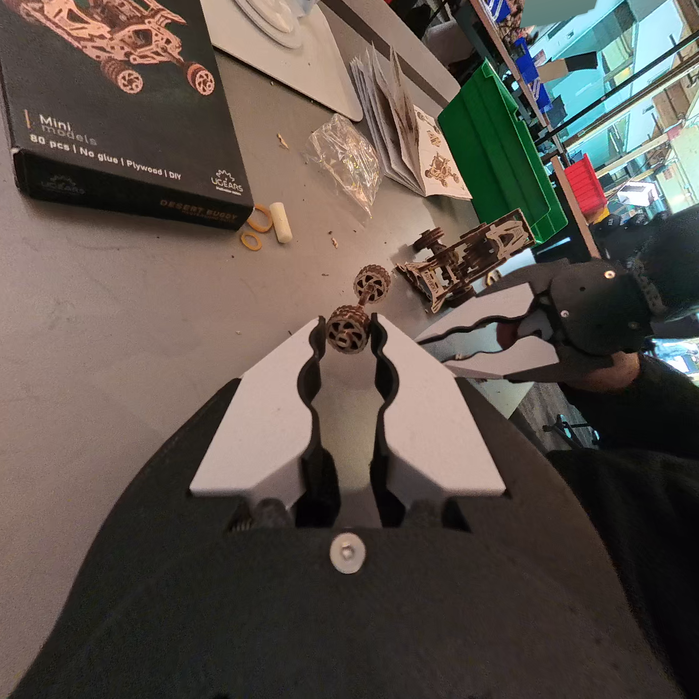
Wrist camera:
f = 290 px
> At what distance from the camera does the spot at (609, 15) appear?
around 4.570 meters
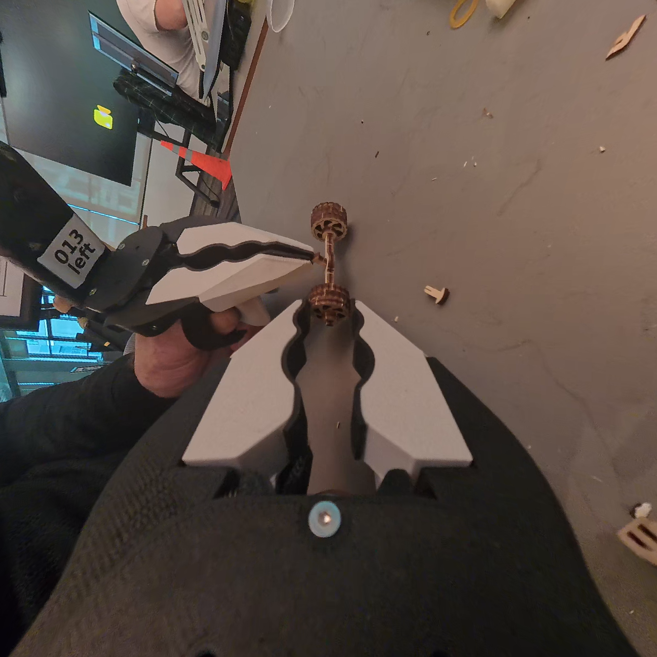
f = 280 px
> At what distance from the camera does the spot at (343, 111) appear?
around 0.194 meters
